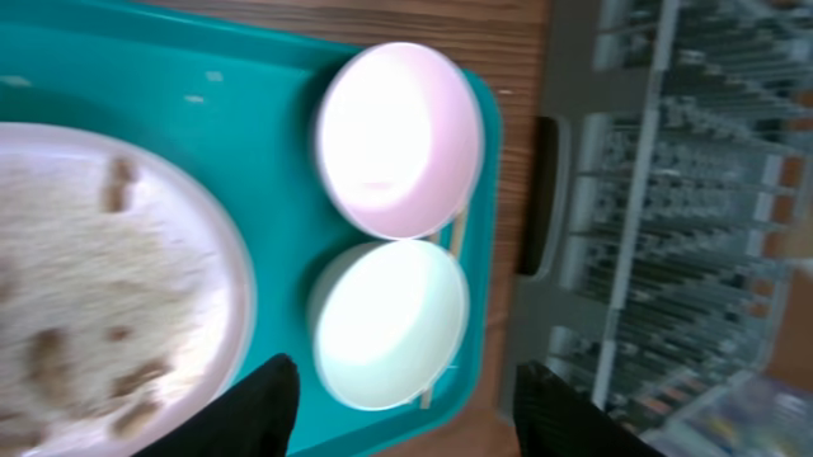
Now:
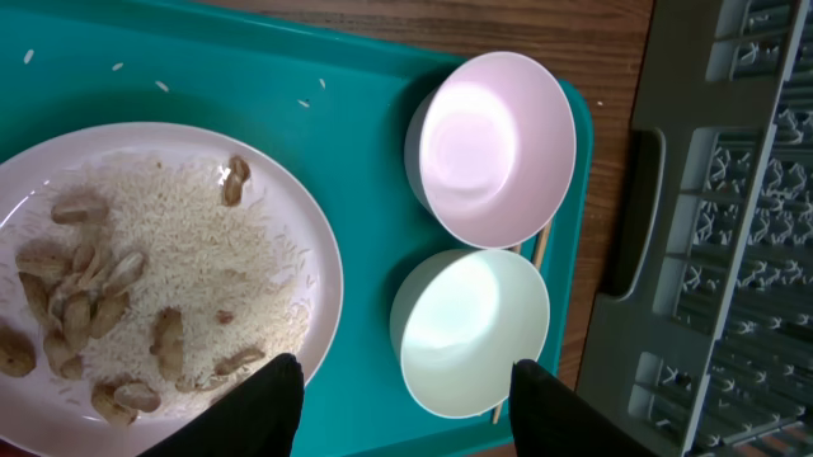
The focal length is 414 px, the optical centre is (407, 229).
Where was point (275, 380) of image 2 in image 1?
on the gripper
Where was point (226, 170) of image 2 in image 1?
[109, 174]
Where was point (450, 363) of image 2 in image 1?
[374, 355]
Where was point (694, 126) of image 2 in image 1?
[587, 112]
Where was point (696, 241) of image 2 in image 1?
[601, 220]
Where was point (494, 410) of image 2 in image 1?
[423, 395]
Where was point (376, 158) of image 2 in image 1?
[281, 153]
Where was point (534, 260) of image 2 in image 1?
[450, 248]
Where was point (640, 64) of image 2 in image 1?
[540, 54]
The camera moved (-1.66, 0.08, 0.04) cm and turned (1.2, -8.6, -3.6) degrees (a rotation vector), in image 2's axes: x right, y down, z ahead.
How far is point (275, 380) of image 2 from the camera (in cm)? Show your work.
In image 1: it moves with the camera, so can't triangulate
Depth ≈ 7.8 cm
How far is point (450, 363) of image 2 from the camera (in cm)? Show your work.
In image 1: (374, 355)
Lens distortion: small
Corrected for the turn = (374, 355) rotated by (-1.2, 8.6, 3.6) degrees = (428, 364)
Parallax in x = 428 - 450 = -22 px
Pixels from centre = 428 - 407 = 21 px
Depth = (focal length × move right - pixels from centre × move ahead) / parallax = (414 × (-1.66) - 21 × 0.04) / (-22) = (-687.24 - 0.84) / (-22) = -688.08 / (-22) = 31.3 cm
